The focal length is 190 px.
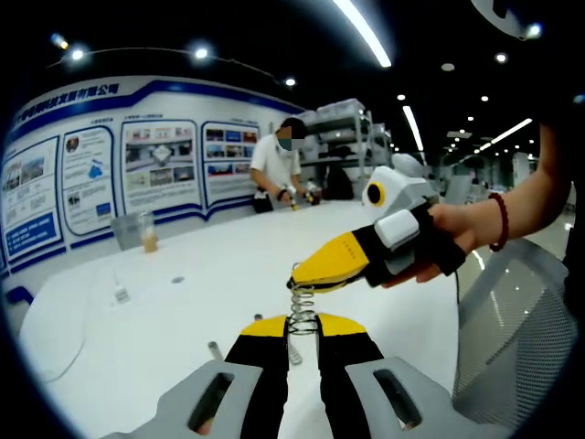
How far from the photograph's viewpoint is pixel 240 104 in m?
2.344

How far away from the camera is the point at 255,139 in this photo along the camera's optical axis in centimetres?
265.8

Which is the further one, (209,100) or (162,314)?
(209,100)

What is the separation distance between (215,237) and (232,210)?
1.753 metres

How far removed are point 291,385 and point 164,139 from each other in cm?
235.9

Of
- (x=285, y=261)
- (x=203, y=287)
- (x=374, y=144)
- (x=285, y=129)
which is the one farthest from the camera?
(x=374, y=144)

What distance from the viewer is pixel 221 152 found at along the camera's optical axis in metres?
2.262

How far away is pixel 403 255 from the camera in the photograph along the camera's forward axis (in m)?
0.138

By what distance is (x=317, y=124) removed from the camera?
2500mm

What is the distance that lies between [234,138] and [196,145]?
578 millimetres

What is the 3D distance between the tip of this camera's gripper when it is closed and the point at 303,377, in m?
0.141

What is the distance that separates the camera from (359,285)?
0.381m

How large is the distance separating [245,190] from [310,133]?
1.418m

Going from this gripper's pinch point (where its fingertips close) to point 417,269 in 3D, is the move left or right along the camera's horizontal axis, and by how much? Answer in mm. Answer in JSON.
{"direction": "right", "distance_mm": 121}

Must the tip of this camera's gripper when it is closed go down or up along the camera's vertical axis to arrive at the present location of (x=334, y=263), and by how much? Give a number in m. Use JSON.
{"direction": "up", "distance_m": 0.033}

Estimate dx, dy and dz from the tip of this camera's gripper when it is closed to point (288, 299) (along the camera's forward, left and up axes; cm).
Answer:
(24.2, 2.1, -8.7)

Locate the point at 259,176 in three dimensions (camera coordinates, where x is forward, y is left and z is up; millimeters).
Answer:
(1520, 308, 392)

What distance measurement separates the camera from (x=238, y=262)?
21.67 inches

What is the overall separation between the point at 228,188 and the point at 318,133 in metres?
1.687

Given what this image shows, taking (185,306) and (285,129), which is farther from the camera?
(285,129)

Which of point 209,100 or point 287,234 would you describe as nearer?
point 287,234

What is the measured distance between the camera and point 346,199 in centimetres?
246.6

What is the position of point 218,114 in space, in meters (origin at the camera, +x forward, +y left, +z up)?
(2.115, 1.030, 1.444)

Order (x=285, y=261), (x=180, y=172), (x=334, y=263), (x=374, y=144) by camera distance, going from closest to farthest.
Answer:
(x=334, y=263), (x=285, y=261), (x=180, y=172), (x=374, y=144)

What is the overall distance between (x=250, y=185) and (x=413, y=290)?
265.5cm

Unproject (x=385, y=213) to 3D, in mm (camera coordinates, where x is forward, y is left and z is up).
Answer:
(195, -95, 12)

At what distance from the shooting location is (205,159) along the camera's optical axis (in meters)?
2.098
